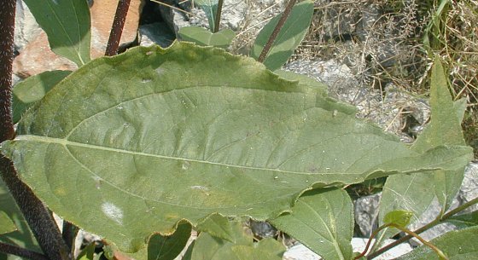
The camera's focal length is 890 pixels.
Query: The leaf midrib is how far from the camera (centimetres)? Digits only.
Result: 38.6
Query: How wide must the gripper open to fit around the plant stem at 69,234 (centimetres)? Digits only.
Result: 0.8
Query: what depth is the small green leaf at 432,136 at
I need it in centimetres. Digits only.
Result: 46.0
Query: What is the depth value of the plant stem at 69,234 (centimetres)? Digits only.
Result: 46.6
